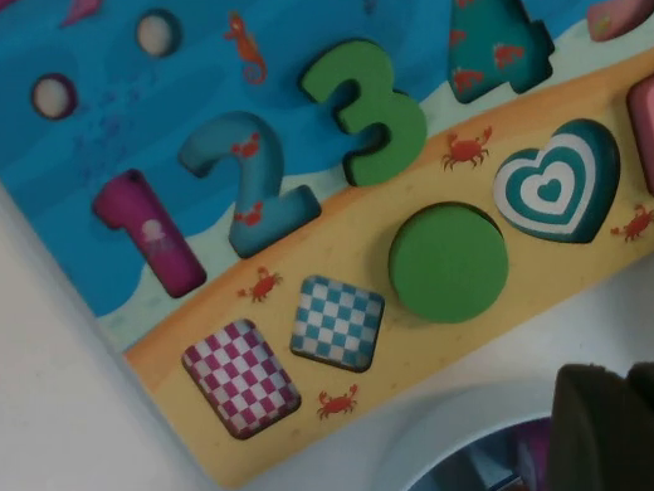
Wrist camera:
> 500 millimetres: is the surface at (97, 295) farther than that from the camera? (Y/N)
N
> Guess how far the surface at (266, 451) is from the lens. I need it in mm. A rough figure will do. Write numbers in words.
two hundred nineteen millimetres
> What is the distance between the camera and the surface at (216, 142)? I need it in mm. A rough figure will do. Write numbers in words.
one hundred ninety-eight millimetres
> What's the 3D distance the surface at (474, 97) to the surface at (97, 295)? I need it in mm. A rough figure will do. Write numbers in words.
one hundred thirteen millimetres
> Say the depth of the surface at (474, 97). I need it in mm. A rough figure will do. Write numbers in words.
two hundred one millimetres
> From where this photo was taken, how far away is the surface at (282, 457)? I need it in mm. A rough figure will do. Write numbers in words.
two hundred nineteen millimetres
